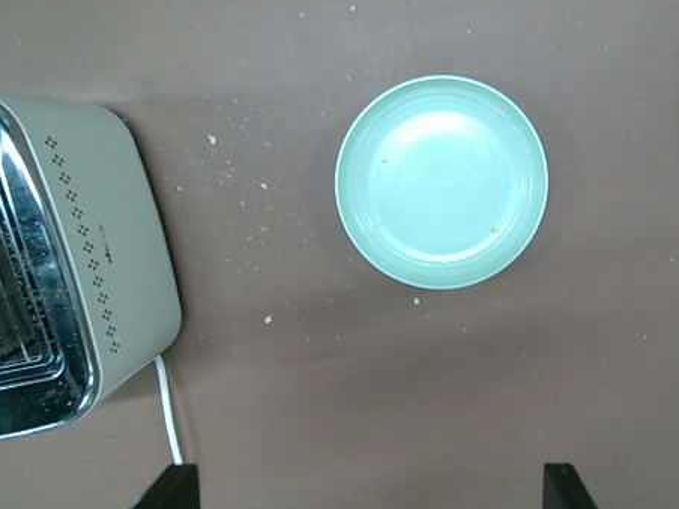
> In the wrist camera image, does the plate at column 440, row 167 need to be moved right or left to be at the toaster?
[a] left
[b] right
a
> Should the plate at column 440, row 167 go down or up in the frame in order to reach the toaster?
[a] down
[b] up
a
